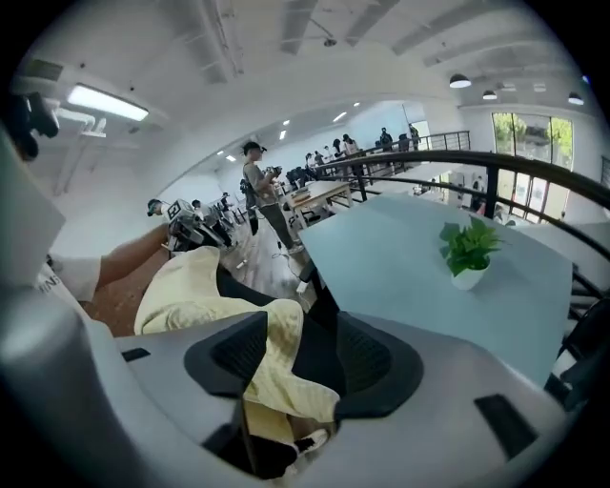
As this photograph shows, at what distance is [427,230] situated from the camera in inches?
21.01

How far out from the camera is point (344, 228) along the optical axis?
835 mm

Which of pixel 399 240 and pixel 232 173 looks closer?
pixel 399 240

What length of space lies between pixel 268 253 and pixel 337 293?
2.42m

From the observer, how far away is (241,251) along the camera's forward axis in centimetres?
342.7

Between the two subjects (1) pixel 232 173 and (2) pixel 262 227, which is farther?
(1) pixel 232 173

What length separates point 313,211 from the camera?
3525 millimetres

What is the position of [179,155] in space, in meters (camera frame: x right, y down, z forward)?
(-2.514, -1.809, 2.177)

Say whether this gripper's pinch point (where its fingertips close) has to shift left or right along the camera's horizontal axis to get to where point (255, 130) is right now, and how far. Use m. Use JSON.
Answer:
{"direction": "left", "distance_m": 0.889}

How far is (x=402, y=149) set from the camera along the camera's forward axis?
3.12 m

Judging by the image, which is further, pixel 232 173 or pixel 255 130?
pixel 232 173

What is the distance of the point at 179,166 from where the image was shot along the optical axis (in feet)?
7.45

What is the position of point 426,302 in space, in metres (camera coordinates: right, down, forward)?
(0.352, 0.167, 0.315)

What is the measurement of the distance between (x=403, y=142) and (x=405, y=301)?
4.62m

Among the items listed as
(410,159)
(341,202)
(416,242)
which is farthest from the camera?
(341,202)

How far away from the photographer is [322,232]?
89.2 cm

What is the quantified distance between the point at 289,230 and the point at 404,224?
1.68m

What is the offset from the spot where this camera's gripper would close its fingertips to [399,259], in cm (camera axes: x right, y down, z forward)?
(37.7, 0.9, 37.5)

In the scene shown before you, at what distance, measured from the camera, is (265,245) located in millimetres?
3137

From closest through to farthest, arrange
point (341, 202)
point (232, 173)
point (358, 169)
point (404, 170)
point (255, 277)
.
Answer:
point (358, 169)
point (255, 277)
point (341, 202)
point (404, 170)
point (232, 173)

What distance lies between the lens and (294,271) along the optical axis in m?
2.05

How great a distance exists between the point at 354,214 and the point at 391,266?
1.741 feet

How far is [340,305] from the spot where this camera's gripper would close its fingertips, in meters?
0.39

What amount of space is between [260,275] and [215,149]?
2624 millimetres

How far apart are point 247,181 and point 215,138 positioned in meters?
1.68

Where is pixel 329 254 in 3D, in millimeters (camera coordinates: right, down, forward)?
(133, 52, 684)

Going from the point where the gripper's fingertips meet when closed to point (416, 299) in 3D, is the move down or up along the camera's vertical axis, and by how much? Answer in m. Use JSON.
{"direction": "down", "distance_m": 0.111}
